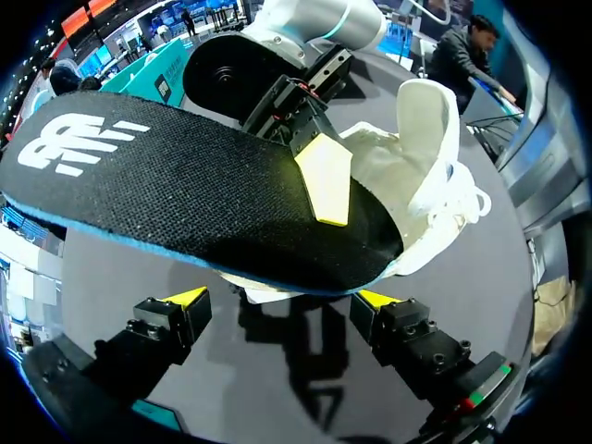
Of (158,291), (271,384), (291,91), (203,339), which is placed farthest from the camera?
(158,291)

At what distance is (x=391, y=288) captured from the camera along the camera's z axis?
16.8cm

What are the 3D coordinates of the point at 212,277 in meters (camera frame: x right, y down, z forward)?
(-0.080, 0.058, 0.186)

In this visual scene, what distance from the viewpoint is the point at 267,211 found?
0.07 meters

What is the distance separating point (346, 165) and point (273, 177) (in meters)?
0.04

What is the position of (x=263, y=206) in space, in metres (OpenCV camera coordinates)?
(-0.009, -0.005, 0.068)

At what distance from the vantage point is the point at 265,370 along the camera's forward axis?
147mm

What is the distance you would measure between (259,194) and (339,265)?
4.4 cm

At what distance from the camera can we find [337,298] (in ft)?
0.56

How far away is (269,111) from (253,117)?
15mm

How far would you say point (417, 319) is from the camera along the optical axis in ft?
0.21

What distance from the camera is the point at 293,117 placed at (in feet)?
0.37

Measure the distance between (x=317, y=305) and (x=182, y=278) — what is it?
0.479 feet

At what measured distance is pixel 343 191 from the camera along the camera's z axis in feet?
0.29

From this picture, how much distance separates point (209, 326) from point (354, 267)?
16.1cm

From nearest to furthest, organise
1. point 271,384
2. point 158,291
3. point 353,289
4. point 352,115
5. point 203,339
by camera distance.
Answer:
point 353,289 < point 271,384 < point 203,339 < point 158,291 < point 352,115

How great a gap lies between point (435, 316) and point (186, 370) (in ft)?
0.91

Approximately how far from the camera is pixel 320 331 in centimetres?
15.9

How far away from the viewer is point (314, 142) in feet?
0.28

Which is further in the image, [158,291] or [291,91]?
[158,291]

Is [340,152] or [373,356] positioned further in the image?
[373,356]

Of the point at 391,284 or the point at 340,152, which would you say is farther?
the point at 391,284

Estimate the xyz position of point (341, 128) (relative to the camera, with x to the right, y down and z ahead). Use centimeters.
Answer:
(7.4, -13.3, 25.1)
